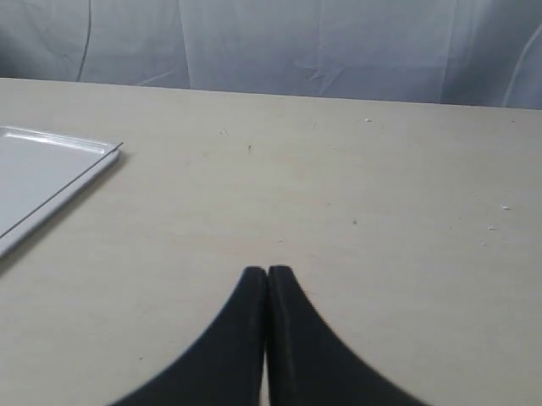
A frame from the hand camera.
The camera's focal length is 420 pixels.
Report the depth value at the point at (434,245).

around 39.1 cm

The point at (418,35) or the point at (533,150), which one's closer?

the point at (533,150)

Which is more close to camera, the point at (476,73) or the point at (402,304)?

the point at (402,304)

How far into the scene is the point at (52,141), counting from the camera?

around 52.7 cm

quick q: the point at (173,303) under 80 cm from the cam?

yep

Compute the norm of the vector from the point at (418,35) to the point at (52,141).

around 58.9 cm

